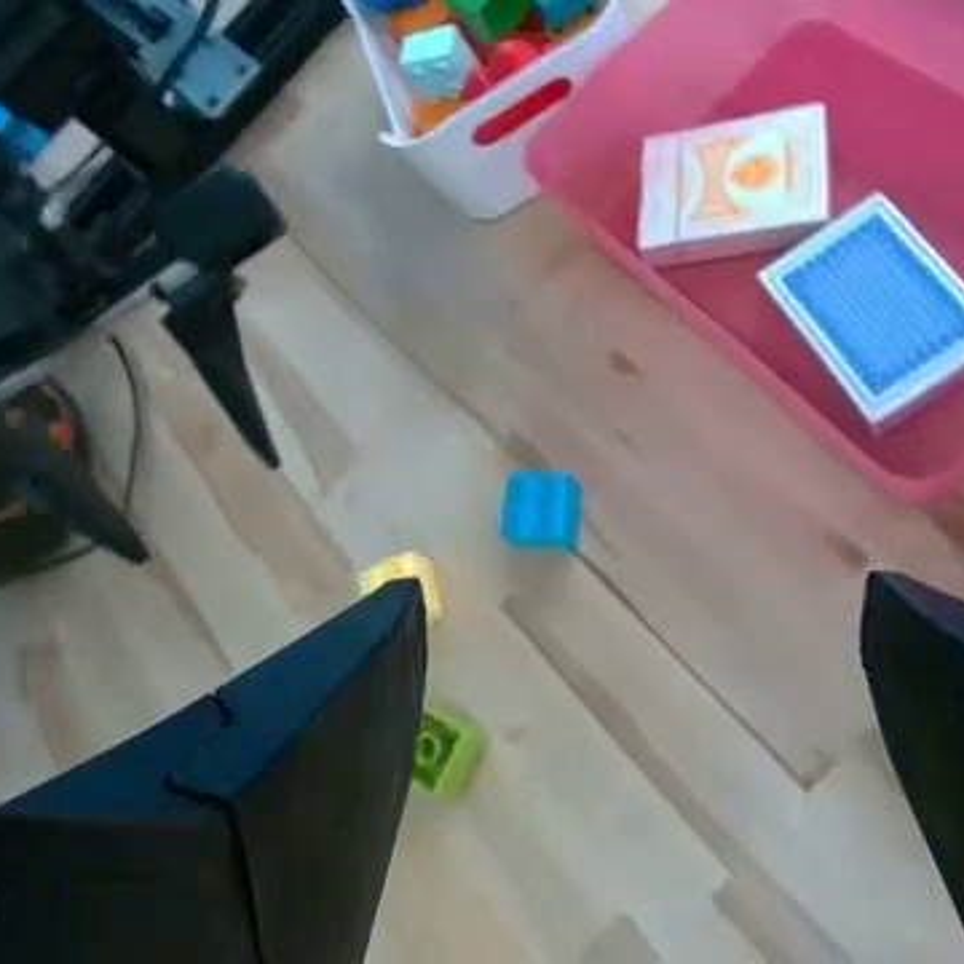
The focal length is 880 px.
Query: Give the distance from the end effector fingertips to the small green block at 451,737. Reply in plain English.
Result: roughly 30.7 centimetres
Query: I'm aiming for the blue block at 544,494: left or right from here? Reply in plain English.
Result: Hmm, left.
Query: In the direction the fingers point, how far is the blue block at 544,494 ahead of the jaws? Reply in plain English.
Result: Approx. 28.2 centimetres.
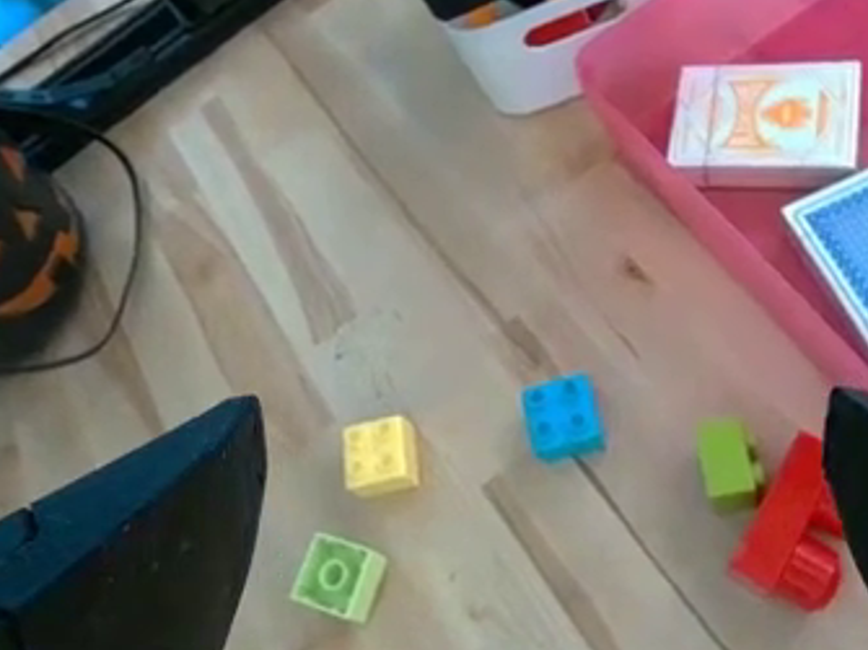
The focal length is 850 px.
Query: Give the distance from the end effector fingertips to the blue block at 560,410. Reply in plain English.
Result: roughly 28.8 centimetres
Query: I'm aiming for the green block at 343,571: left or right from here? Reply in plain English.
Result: Hmm, left.
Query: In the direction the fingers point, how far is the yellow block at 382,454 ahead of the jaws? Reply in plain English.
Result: Approx. 26.3 centimetres.
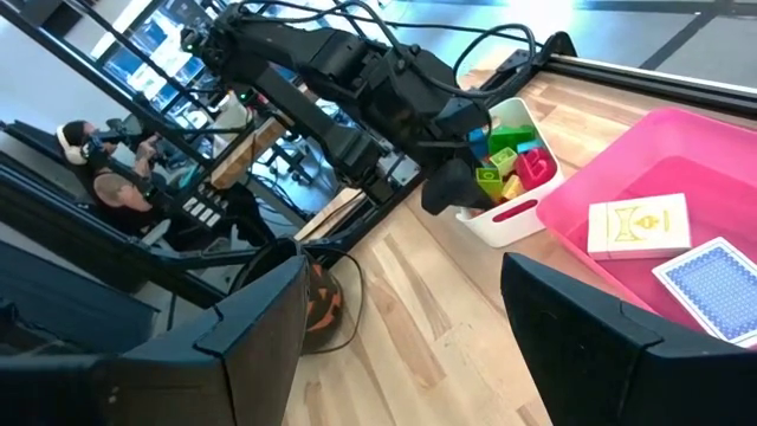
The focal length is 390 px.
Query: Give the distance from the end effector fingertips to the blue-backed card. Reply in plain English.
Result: roughly 37.5 centimetres
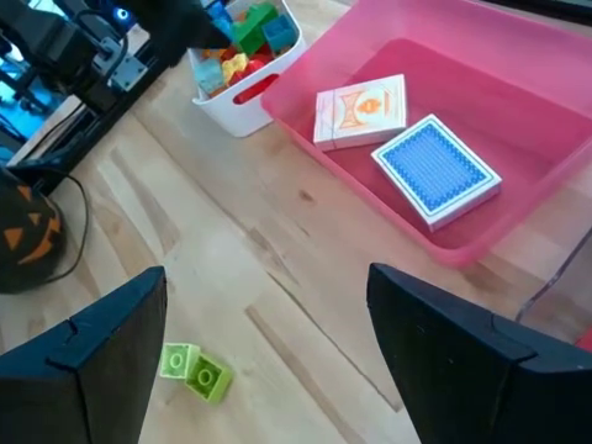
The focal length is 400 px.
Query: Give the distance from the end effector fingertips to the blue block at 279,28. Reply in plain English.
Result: roughly 44.6 centimetres
